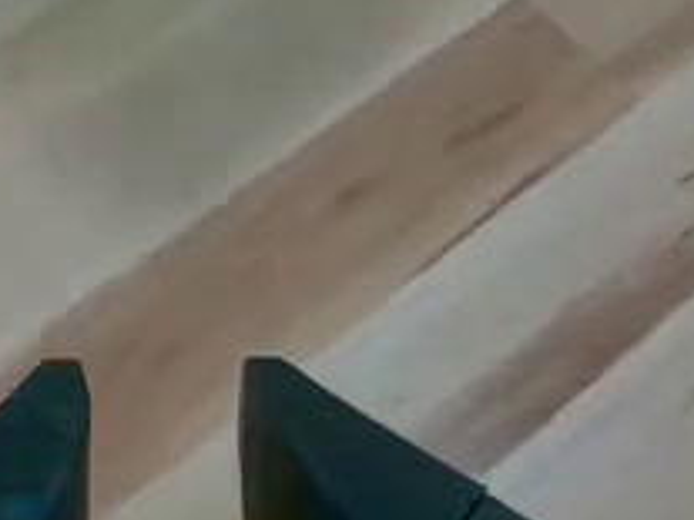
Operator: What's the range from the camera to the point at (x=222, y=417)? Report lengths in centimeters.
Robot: Roughly 25.2 centimeters.
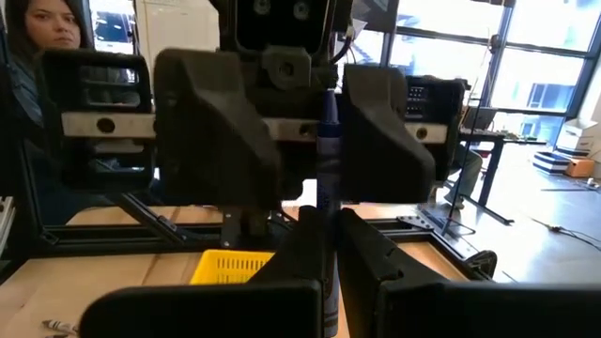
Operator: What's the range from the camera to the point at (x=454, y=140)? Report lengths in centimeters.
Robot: Roughly 15.6 centimeters.
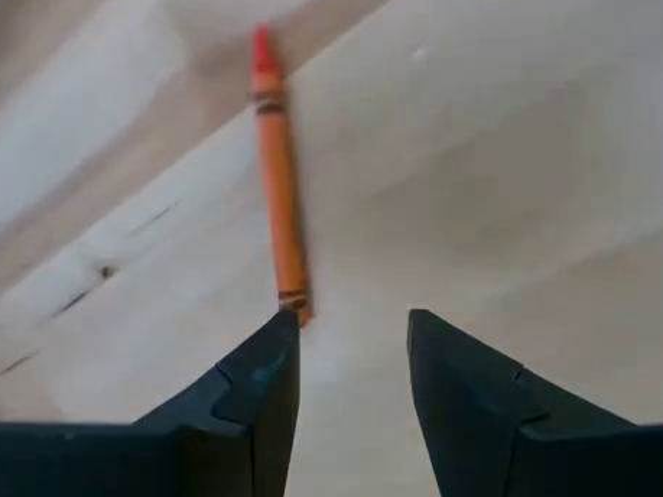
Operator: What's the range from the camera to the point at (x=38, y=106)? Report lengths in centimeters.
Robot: Roughly 16.6 centimeters.
